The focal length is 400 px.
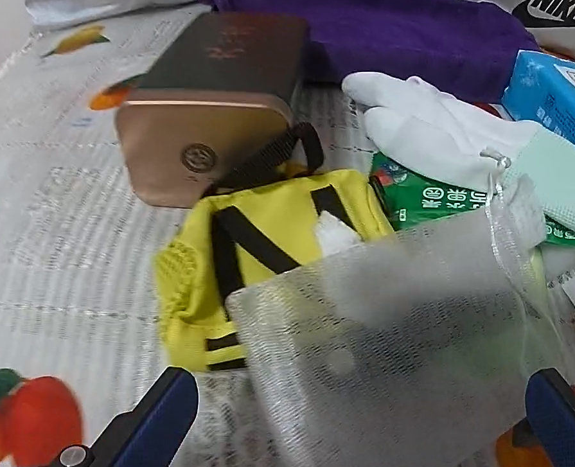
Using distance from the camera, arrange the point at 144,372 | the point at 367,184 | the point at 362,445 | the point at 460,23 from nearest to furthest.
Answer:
the point at 362,445
the point at 144,372
the point at 367,184
the point at 460,23

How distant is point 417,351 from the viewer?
120 millimetres

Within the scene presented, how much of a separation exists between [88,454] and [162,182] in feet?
0.457

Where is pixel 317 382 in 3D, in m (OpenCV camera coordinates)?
(0.008, 0.045, 0.114)

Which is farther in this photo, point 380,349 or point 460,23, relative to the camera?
point 460,23

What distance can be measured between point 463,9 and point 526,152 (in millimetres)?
336

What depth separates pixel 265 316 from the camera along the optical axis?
0.382 ft

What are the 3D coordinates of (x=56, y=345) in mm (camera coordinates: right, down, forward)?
(-104, 46, 148)

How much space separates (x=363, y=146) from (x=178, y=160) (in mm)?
117

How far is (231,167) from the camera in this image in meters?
0.178

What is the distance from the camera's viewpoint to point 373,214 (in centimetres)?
15.5

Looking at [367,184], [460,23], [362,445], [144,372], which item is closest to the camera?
[362,445]

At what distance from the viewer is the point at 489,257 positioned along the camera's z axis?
0.123m

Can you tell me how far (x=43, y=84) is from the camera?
0.296 m

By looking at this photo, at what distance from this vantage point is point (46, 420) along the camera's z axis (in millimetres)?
127

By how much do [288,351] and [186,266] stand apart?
0.051 m

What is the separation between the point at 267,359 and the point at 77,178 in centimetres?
17.3

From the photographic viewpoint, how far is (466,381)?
0.399ft

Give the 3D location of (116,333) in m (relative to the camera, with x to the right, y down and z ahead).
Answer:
(-0.074, 0.040, 0.153)

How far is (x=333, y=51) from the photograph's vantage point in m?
0.254

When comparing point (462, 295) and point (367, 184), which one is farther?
point (367, 184)

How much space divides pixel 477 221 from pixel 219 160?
0.112m

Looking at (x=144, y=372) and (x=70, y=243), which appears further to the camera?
(x=70, y=243)
